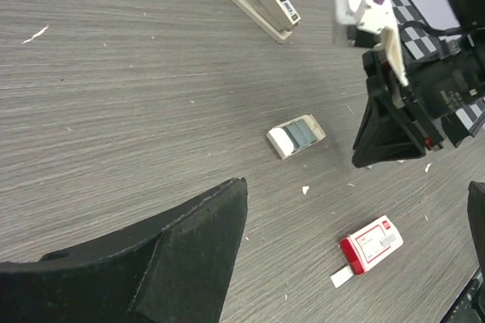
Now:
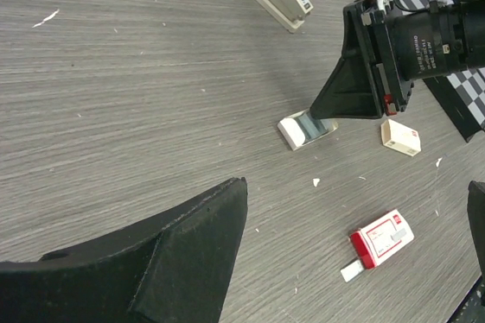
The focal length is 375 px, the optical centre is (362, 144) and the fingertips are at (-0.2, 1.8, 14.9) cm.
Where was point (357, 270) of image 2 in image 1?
[347, 276]
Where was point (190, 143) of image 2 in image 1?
[180, 154]
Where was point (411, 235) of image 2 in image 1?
[401, 240]
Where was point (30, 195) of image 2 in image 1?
[20, 209]
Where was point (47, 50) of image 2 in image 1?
[37, 66]
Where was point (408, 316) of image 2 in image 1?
[398, 321]
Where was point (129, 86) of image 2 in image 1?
[118, 100]
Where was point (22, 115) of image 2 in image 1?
[11, 130]
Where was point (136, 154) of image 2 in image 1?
[126, 165]
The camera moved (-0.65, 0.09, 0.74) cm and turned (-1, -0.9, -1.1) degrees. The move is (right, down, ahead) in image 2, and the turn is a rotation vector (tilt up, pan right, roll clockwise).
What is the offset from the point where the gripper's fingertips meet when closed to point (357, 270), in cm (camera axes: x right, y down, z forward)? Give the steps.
Match in image 1: (347, 276)
Lens distortion: small
Without the rotation = (347, 276) rotated by (1, 0.9, 1.1) degrees = (351, 268)
Parallax in x = 351 − 357 = -6 px, too small to triangulate
Depth by eye ≈ 34.5 cm
Right of the camera = (x − centre x) × depth ÷ focal length = (357 − 362) × 34.5 ÷ 375 = -0.5 cm
Down from the camera = (y − centre y) × depth ÷ focal length = (270 − 144) × 34.5 ÷ 375 = 11.6 cm
Offset = (right, down, depth) − fingertips = (-0.5, 11.6, 34.5) − (-0.2, 1.8, 14.9) = (-0.3, 9.8, 19.6) cm
Would the fingertips close on that exact spot? no
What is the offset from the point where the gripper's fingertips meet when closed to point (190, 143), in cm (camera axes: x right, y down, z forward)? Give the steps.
Match in image 1: (180, 154)
Lens distortion: small
Without the rotation = (180, 154) rotated by (1, 0.9, 1.1) degrees = (187, 144)
Parallax in x = 187 − 190 = -3 px, too small to triangulate
Depth by eye ≈ 29.3 cm
Right of the camera ≈ -13.6 cm
Down from the camera ≈ 0.0 cm
Offset = (right, down, depth) − fingertips = (-13.6, 0.0, 29.3) − (-0.2, 1.8, 14.9) = (-13.4, -1.8, 14.4) cm
Would the fingertips close on that exact spot? no
